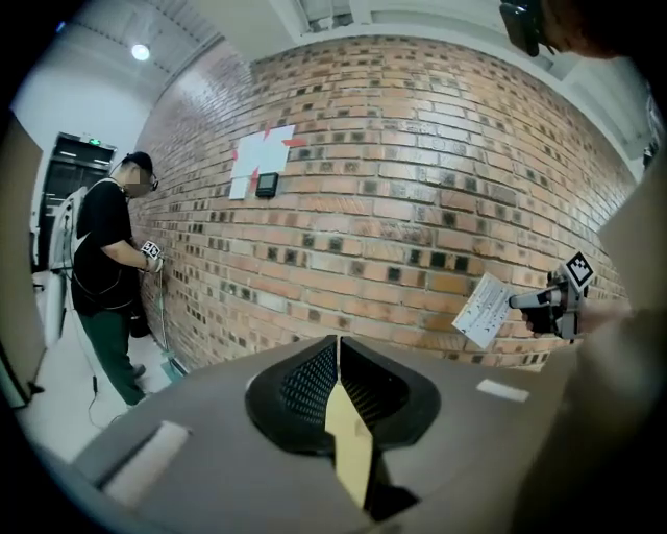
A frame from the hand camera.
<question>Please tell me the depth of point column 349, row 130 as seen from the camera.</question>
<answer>43.7 cm.</answer>
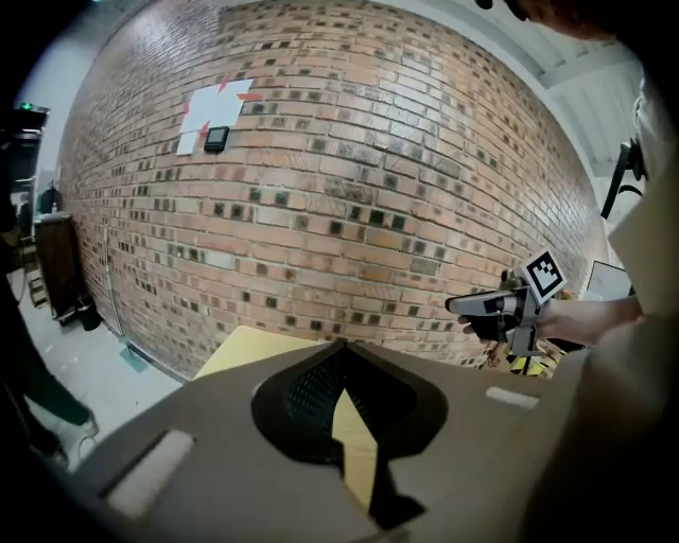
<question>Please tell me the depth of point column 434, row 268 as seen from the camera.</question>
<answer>53.9 cm.</answer>
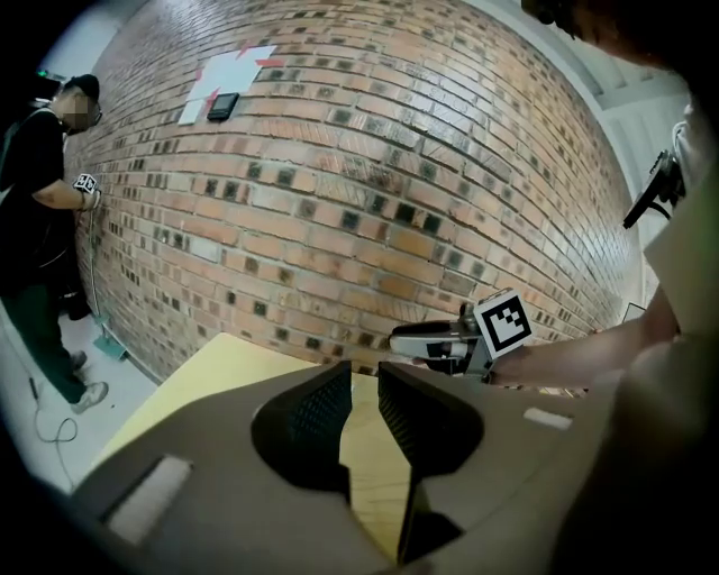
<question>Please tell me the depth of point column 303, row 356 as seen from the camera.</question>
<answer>49.5 cm.</answer>
